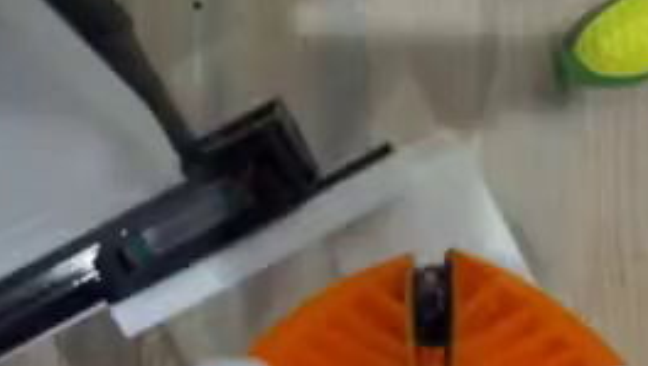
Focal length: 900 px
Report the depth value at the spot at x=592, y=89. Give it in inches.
Around 15.1 inches.

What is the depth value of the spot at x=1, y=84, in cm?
Its depth is about 14.2 centimetres.

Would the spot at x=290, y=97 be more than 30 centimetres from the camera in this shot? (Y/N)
Y

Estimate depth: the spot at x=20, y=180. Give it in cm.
It's 16.4 centimetres away.

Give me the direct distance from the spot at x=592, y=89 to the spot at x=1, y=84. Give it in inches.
Estimated: 11.6 inches.

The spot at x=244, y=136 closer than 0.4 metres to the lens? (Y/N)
Y

